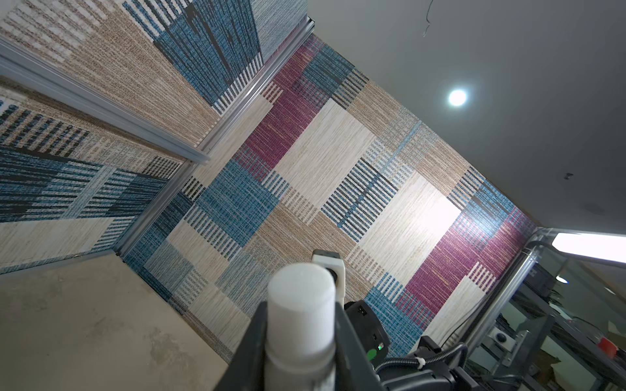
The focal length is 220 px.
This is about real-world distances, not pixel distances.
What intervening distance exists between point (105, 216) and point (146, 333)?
0.30 metres

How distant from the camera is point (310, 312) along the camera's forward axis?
2.57 inches

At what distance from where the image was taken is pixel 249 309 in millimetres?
712

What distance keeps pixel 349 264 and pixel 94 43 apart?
74.3 centimetres

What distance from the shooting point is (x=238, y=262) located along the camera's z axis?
2.365 ft

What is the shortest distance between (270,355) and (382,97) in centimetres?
80.2

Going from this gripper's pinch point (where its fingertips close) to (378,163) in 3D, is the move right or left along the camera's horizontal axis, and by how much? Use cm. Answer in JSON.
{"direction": "right", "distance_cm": 25.9}

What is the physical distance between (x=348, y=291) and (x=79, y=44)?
0.79m

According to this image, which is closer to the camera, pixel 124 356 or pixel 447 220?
pixel 124 356

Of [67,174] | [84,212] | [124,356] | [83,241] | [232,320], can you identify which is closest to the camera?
[67,174]

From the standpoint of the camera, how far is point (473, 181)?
722mm

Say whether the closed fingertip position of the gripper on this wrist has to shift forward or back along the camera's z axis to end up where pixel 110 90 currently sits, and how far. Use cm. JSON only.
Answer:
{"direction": "forward", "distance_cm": 29.5}

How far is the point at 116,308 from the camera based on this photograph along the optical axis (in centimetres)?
53.1

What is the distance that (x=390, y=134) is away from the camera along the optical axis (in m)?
0.73

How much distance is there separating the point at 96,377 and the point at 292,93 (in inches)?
31.36

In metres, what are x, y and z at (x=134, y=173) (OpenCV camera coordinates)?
(-0.433, -0.037, 0.574)

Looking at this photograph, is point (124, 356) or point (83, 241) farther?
point (83, 241)

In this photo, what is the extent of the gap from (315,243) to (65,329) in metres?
0.59

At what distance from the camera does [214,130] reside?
723 mm

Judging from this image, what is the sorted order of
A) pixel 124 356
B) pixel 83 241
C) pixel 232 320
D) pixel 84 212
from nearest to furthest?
pixel 124 356 → pixel 84 212 → pixel 83 241 → pixel 232 320

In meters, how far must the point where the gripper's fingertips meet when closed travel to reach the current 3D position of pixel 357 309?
0.22

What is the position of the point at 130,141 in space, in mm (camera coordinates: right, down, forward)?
(-388, -100, 502)

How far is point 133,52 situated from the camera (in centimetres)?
37.6

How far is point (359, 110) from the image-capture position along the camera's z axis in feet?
2.42

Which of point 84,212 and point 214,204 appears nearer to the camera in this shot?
point 84,212

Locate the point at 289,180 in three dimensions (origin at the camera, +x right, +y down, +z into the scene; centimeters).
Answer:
(-3.9, -2.6, 73.2)

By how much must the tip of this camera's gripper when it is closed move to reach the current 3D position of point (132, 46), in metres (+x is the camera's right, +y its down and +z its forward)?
(-0.280, -0.275, 0.274)
